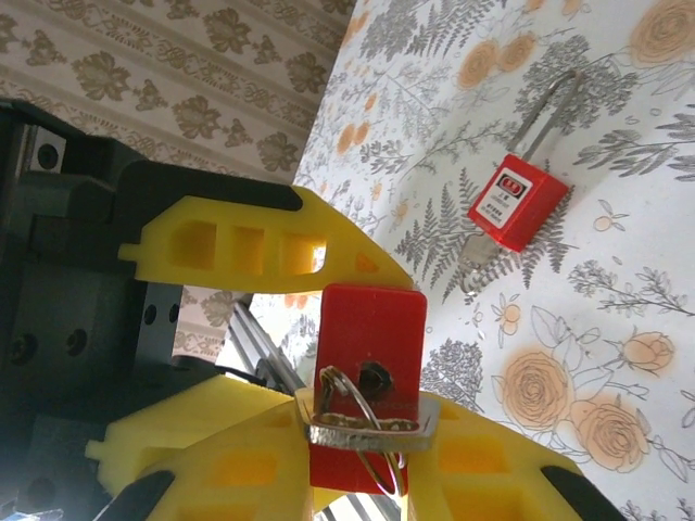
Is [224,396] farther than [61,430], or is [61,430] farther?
[224,396]

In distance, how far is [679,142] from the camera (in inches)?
7.47

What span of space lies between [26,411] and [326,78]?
0.73 m

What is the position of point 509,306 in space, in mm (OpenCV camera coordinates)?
(92, 27, 245)

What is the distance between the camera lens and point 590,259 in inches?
8.28

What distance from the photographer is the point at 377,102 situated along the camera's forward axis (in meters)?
0.47

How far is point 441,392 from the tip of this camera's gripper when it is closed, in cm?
19.3

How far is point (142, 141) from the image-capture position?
62.9 centimetres

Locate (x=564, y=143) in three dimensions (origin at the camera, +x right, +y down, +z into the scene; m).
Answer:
(0.124, -0.067, 0.244)

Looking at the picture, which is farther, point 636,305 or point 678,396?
point 636,305

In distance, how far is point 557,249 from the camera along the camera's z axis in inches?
8.96

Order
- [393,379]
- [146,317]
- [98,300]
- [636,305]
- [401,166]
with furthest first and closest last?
1. [401,166]
2. [636,305]
3. [146,317]
4. [98,300]
5. [393,379]

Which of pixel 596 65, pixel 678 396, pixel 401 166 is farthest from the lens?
pixel 401 166

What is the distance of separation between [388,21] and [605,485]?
20.54 inches

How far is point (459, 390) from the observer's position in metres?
0.26

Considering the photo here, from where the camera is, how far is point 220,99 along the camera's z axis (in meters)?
0.67

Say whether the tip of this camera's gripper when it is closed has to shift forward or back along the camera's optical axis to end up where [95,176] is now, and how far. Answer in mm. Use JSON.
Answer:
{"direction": "forward", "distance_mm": 20}

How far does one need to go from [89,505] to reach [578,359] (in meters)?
0.20

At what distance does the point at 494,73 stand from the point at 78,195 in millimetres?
308

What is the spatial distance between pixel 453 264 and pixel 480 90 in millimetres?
139

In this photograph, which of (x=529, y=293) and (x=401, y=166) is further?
(x=401, y=166)

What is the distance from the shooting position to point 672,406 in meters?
0.16

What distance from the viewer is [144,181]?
8.9 cm

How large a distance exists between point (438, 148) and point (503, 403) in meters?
0.21

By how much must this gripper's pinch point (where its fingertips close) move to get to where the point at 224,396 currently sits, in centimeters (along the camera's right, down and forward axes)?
(-3.5, 0.0, 1.8)

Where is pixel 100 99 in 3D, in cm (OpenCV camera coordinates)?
(-35.6, -22.9, 59.7)

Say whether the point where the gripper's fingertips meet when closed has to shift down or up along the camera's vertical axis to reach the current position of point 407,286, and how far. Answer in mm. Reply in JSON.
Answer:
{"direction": "up", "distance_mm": 29}
